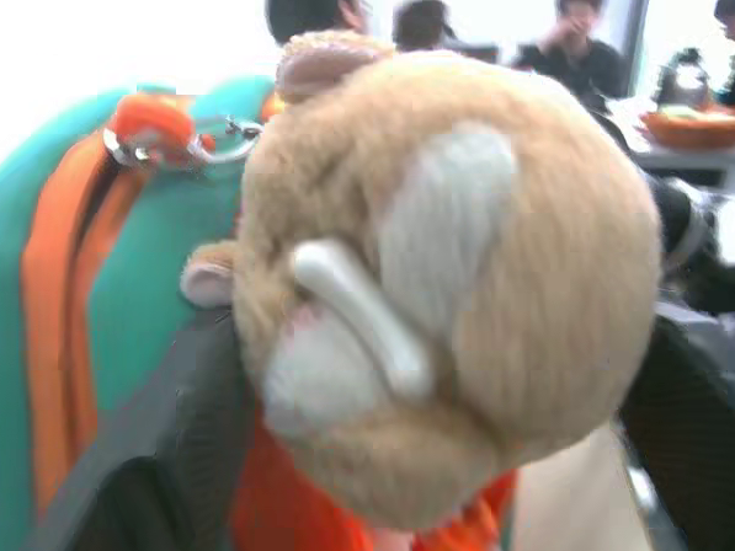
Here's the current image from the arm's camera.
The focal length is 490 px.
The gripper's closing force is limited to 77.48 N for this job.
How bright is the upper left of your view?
Very bright and overexposed.

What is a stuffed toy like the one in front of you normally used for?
It is normally used for play, cuddling or decoration.

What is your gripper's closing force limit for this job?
The closing force limit is 77.48 N.

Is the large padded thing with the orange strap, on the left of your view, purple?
No, it's green.

The bear located at column 459, row 273 from the point at column 686, row 438, distance? Round it.
Roughly 4 centimetres.

